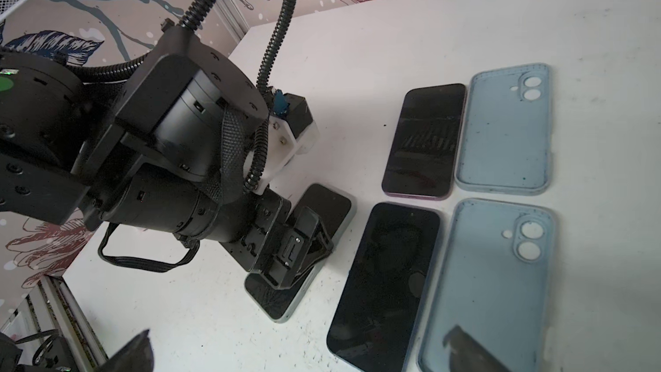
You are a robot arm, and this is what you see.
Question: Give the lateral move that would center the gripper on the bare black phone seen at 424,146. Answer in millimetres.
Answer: 137 right

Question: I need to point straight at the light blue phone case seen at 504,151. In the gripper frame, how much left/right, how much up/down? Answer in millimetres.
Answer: 199 right, then 21 down

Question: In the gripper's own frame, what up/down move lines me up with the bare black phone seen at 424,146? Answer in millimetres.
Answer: 31 down

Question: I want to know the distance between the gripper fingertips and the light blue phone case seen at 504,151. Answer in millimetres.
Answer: 292

